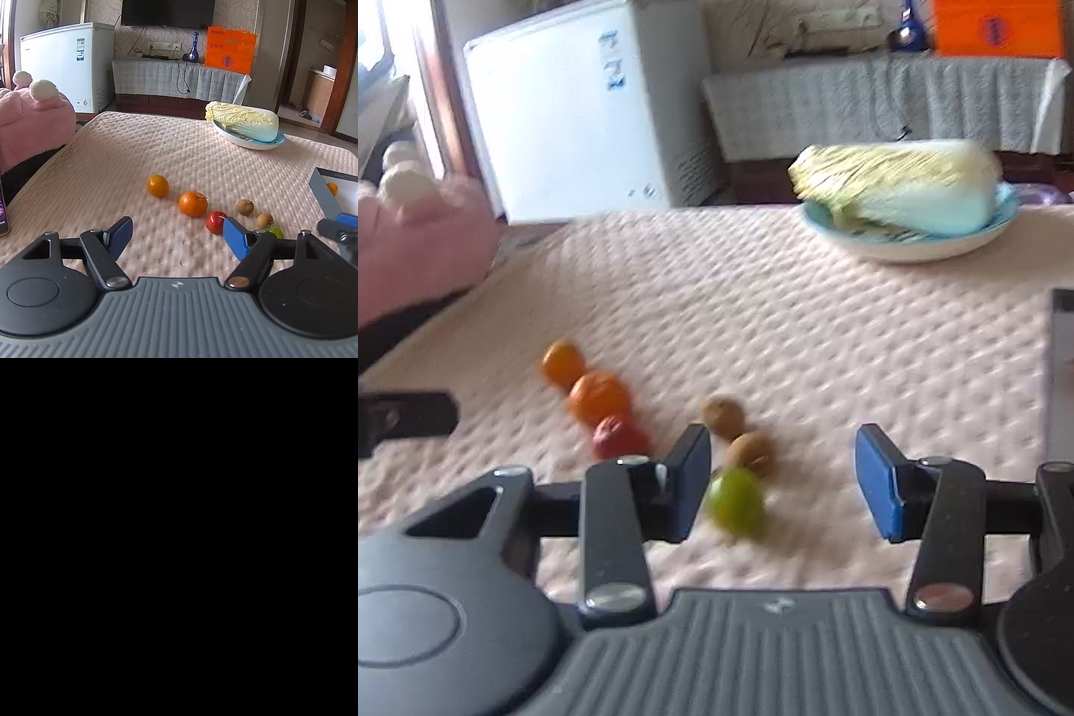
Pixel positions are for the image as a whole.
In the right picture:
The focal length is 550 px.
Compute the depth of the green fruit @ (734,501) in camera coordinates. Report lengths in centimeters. About 24.3 cm
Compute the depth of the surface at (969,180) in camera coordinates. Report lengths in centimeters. About 40.5 cm
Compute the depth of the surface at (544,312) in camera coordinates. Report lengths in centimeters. About 49.2 cm
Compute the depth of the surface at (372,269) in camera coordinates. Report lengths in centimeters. About 46.7 cm
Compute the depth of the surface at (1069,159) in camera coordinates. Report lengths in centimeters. About 167.8 cm
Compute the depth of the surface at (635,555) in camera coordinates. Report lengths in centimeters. About 6.9 cm
